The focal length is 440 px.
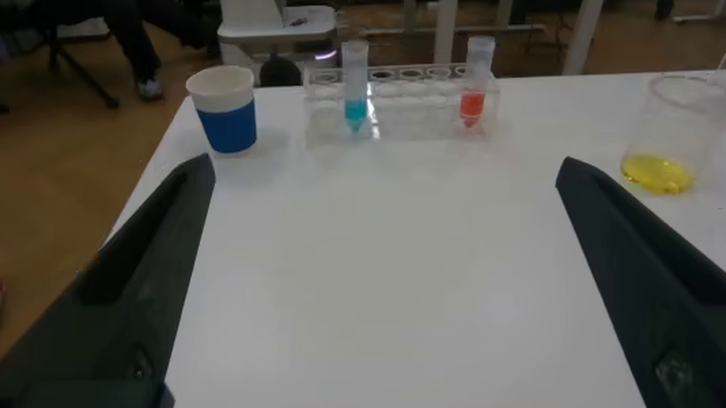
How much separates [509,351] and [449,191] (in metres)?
0.20

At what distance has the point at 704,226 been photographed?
17.75 inches

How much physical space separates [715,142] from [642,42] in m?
2.71

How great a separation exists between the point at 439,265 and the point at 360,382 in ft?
0.44

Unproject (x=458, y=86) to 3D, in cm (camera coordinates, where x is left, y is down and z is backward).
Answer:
(-12.1, -14.9, -55.2)

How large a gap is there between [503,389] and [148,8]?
8.126 ft

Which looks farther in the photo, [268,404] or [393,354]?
[393,354]

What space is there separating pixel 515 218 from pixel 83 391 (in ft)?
1.45

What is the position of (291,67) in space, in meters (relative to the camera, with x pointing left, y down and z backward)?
(0.348, -0.667, -2.112)

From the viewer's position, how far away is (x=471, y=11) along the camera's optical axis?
3.08m

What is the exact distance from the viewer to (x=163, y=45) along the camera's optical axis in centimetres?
270.8

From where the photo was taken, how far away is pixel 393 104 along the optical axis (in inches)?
22.84

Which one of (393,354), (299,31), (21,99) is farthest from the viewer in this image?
(21,99)

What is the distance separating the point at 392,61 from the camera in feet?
8.02

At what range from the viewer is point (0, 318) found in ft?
3.96

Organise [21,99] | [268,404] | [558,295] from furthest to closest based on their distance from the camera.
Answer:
[21,99] → [558,295] → [268,404]

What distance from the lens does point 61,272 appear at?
1336mm

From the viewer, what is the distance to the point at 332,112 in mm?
599

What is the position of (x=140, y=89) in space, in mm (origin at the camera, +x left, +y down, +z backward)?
(1110, -573, -2134)

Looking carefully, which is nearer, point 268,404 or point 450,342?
point 268,404

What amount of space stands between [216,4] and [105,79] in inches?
37.35

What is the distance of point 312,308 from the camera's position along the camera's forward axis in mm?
382
